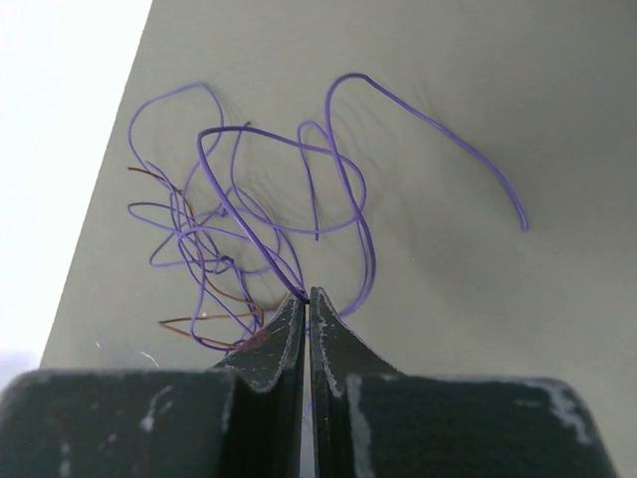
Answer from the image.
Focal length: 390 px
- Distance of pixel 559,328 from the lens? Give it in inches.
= 6.1
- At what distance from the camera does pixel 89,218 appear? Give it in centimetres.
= 46.4
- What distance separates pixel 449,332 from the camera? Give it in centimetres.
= 18.5
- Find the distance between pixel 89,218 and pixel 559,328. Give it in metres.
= 0.488
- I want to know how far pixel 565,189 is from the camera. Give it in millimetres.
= 149
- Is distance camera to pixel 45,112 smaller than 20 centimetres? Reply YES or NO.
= NO
